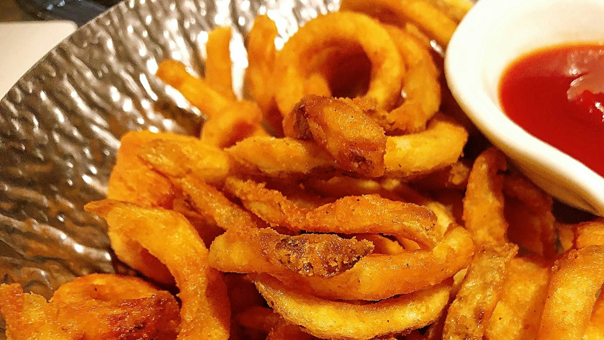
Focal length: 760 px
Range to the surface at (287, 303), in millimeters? Roughly 178 mm from the viewpoint.
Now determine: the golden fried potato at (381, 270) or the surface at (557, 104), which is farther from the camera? My answer is the surface at (557, 104).
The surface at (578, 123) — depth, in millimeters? The surface at (578, 123) sits about 234 mm away.
